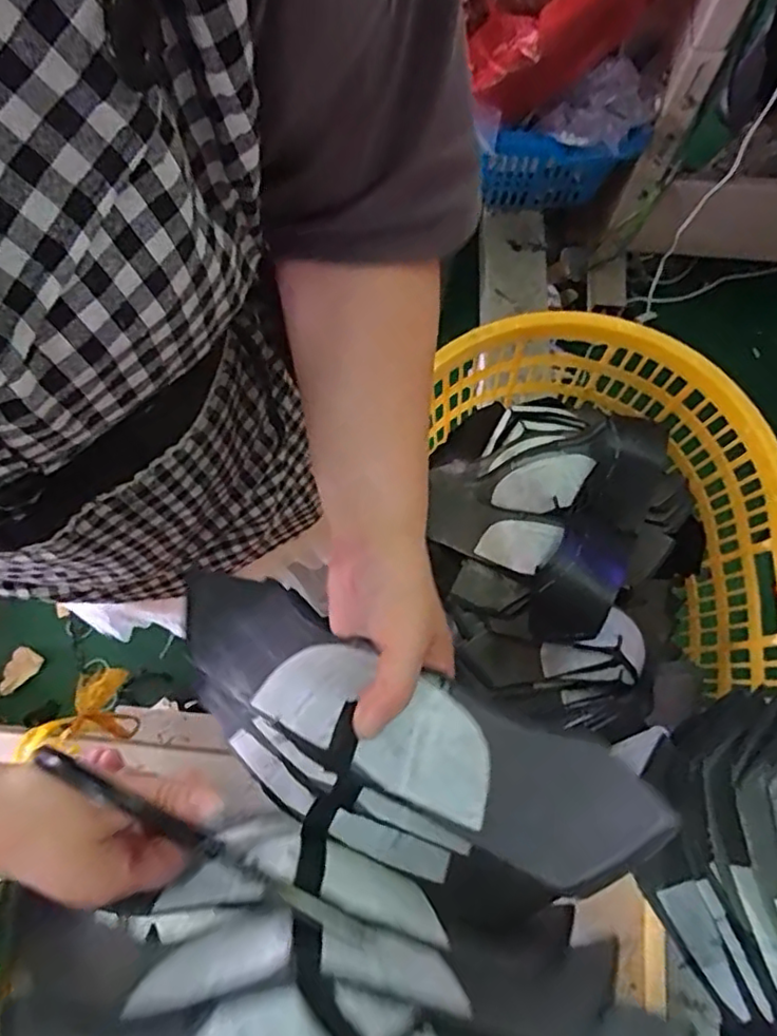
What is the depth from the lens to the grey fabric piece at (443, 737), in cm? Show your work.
Edge pixels: (187, 587), (677, 831)
True size parallel to the image plane ~ 31.4 cm
Size in pixels = sqrt((677 - 187)**2 + (831 - 587)**2) = 547 px
Focal length ~ 650 px
Depth = focal length * true size / size in pixels = 650 * 31.4 / 547 = 37.3 cm
